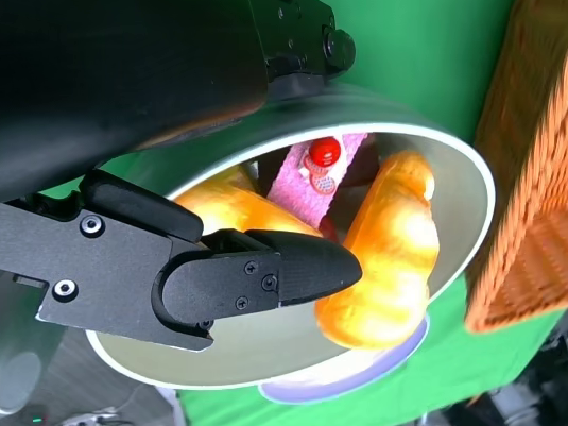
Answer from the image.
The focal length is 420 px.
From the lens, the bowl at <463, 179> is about 22.0 cm away.
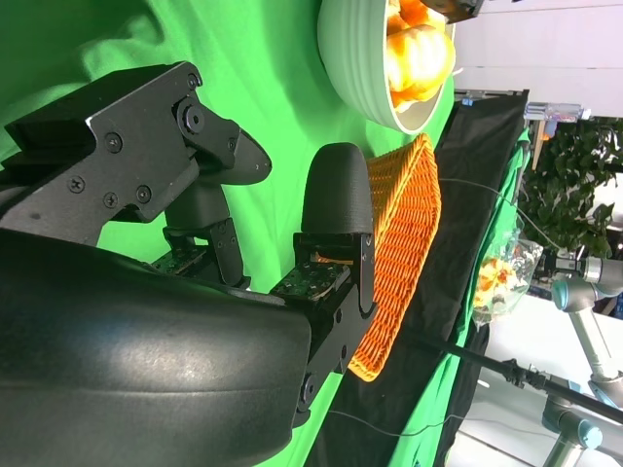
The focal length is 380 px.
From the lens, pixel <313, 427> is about 55.9 cm away.
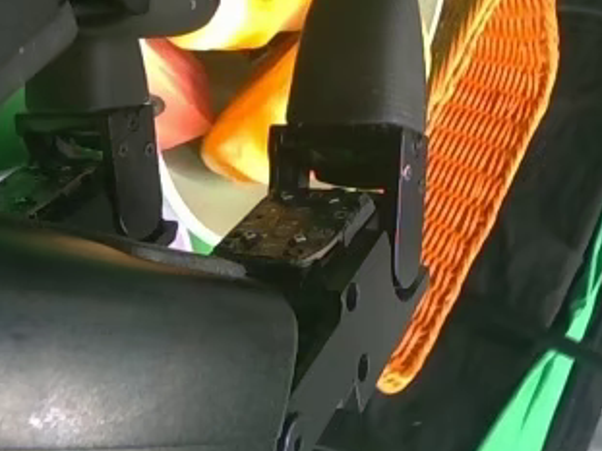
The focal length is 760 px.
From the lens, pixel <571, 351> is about 92.4 cm away.
